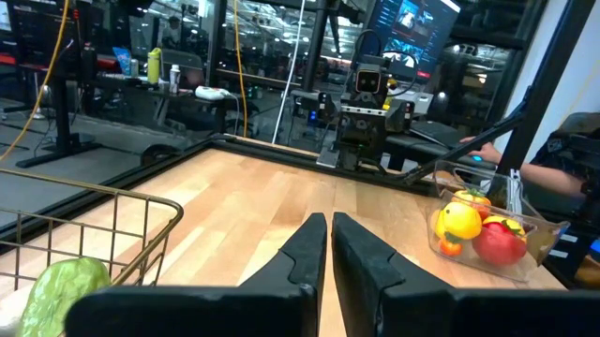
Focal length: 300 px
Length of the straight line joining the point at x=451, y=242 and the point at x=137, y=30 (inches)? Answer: 139.5
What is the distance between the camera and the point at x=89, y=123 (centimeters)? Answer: 300.2
